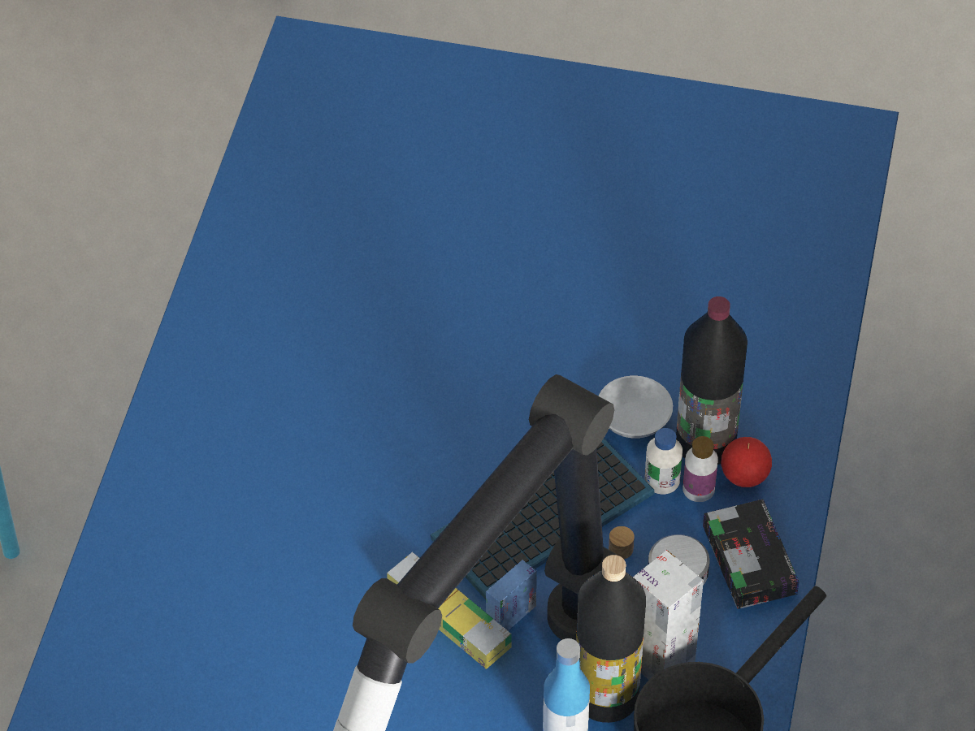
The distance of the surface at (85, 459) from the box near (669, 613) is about 1.49 meters.
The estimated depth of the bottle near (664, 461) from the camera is 3.96 meters.
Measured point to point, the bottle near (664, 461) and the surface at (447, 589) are 0.70 meters apart.
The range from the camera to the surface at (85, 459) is 4.83 meters.
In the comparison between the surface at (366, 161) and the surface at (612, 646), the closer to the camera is the surface at (612, 646).
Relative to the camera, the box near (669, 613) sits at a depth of 3.67 meters.
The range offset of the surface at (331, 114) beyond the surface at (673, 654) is 0.72 meters.
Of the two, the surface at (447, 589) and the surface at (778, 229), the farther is the surface at (778, 229).
